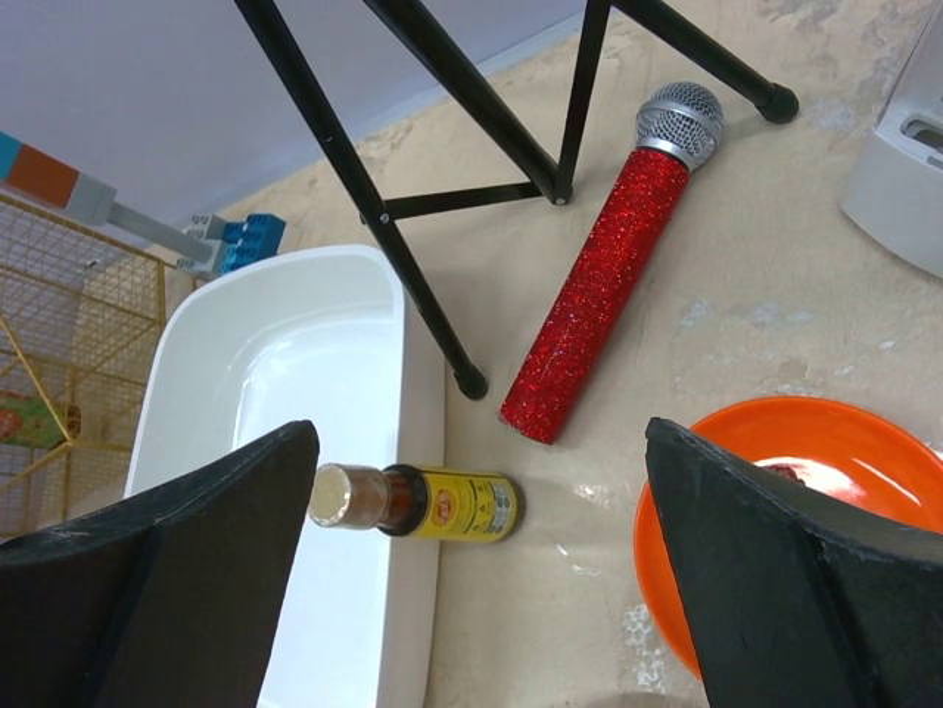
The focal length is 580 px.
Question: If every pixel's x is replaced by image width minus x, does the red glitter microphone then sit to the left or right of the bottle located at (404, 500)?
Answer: left

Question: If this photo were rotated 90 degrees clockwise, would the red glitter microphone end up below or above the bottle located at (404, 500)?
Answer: below

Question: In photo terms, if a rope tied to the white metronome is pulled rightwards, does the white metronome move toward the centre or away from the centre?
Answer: away from the centre

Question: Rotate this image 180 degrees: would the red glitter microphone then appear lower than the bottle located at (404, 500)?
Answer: yes

